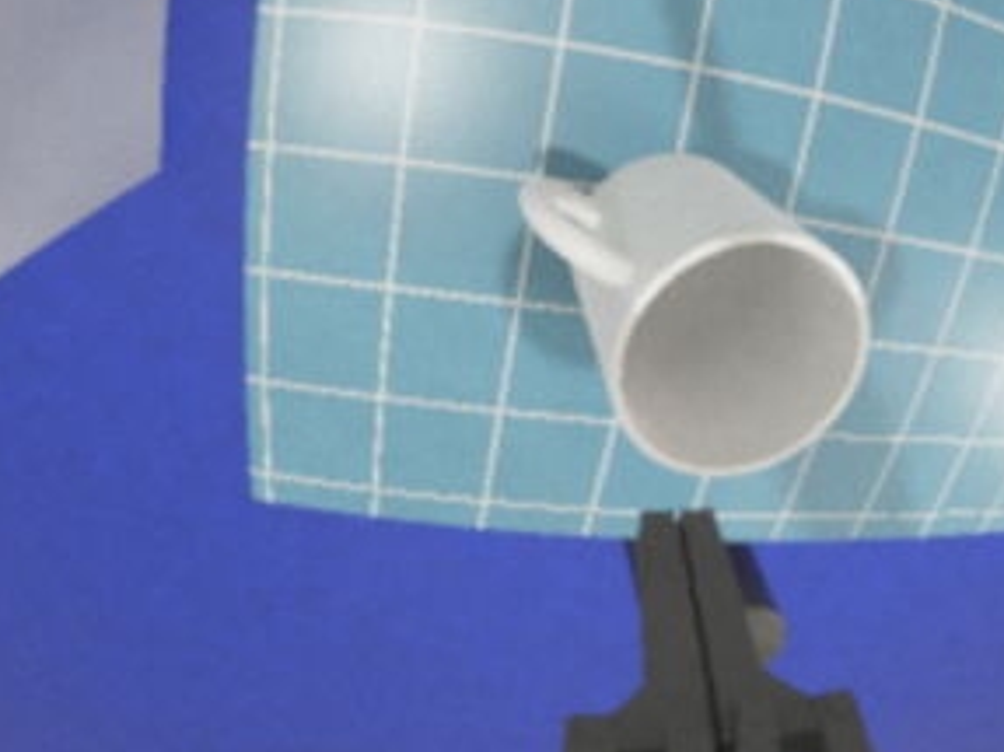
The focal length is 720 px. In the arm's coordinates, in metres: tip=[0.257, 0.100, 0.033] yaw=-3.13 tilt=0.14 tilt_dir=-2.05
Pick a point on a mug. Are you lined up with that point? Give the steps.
Mug: pixel (718, 323)
Spot straight below the gripper: (614, 355)
Offset right in the image ≈ 0.068 m
Offset up in the image ≈ -0.039 m (as if seen from straight overhead; perspective puts the point's pixel above the landing spot)
Image right, in the arm's axes = (cos(yaw), sin(yaw)) = (cos(-3.13), sin(-3.13)) = (-1.000, -0.012)
Image up, in the arm's axes = (-sin(yaw), cos(yaw)) = (0.012, -1.000)
Move = offset right × image right + offset up × image up = 0.068 × (-1.000, -0.012) + (-0.039) × (0.012, -1.000) = (-0.068, 0.038) m
New position = tip + move = (0.257, 0.100) + (-0.068, 0.038) = (0.189, 0.138) m
Length of the move = √((-0.068)² + 0.038²) = 0.078 m
Lined up (within 0.02 m)? 0.078 ≥ 0.02, so no
